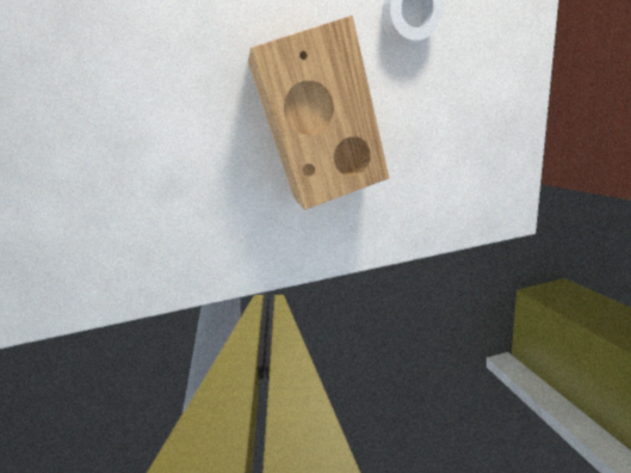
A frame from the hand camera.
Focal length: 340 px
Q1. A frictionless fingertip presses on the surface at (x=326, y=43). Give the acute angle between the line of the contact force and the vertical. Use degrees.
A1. 0

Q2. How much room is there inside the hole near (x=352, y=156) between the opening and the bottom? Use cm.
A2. 2

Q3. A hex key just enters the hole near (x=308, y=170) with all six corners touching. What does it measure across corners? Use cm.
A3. 1

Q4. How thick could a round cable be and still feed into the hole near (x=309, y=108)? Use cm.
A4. 4

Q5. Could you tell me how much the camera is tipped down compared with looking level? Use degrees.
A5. 68

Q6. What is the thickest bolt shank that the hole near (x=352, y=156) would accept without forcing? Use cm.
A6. 3

